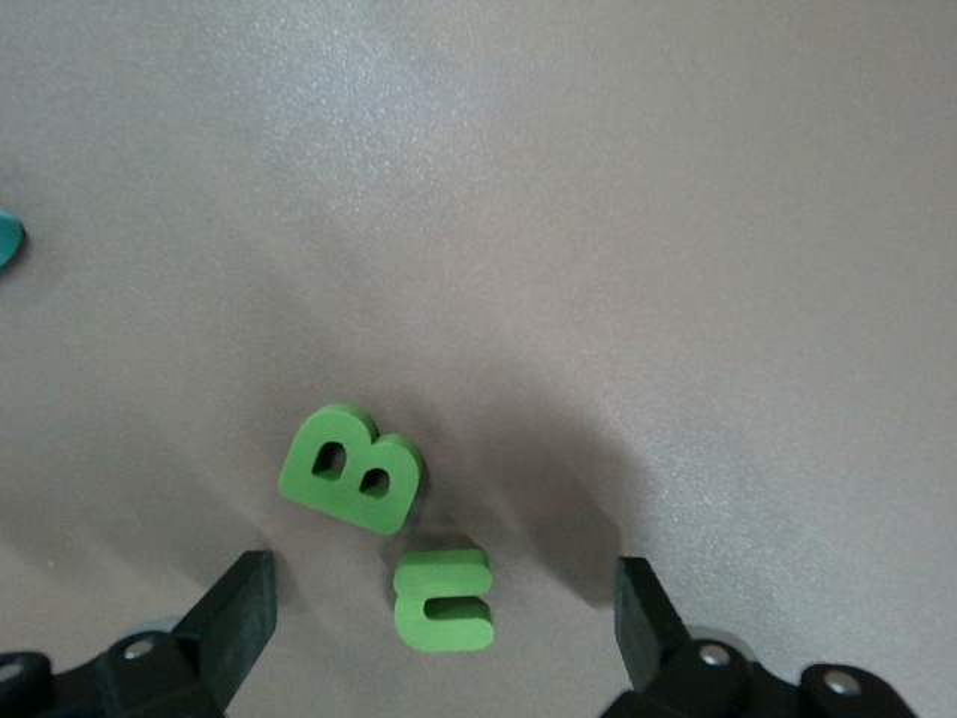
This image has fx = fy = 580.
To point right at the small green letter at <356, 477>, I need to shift 0.019 m left and 0.038 m up.
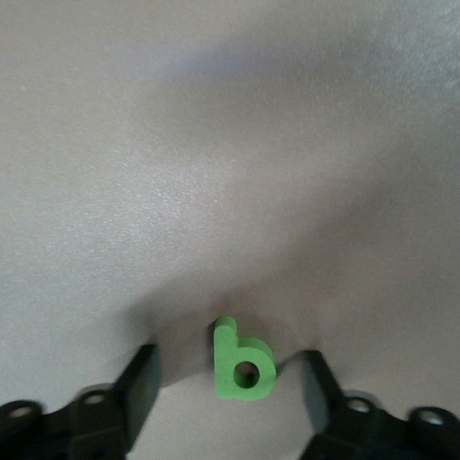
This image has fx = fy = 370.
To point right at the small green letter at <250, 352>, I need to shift 0.009 m right and 0.019 m up.
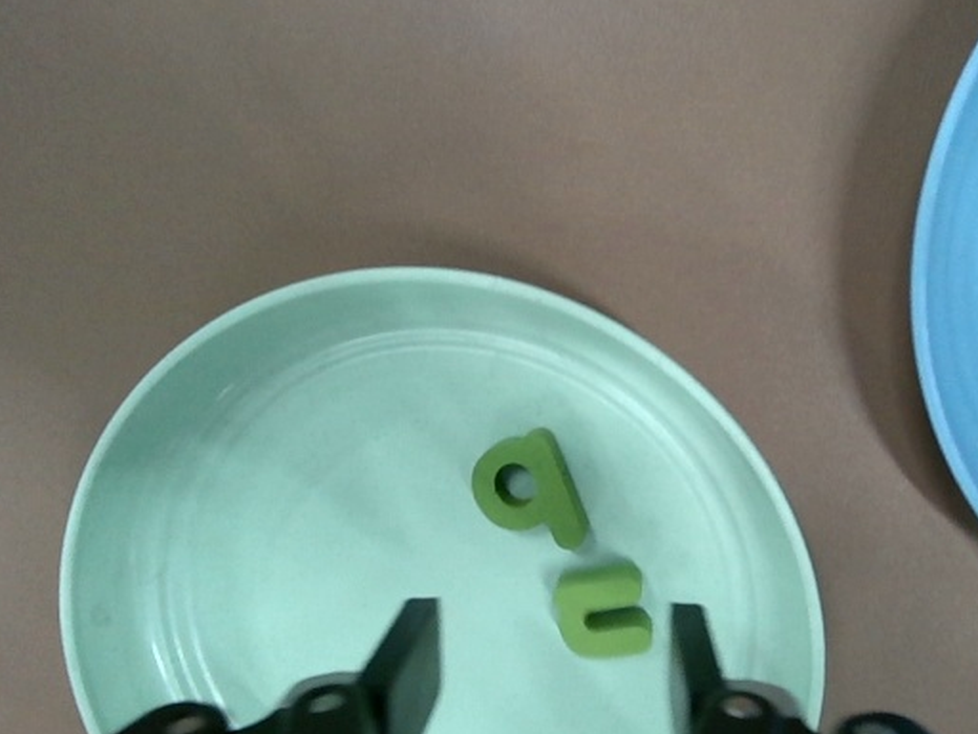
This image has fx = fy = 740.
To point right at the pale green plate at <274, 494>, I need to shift 0.080 m left and 0.028 m up.
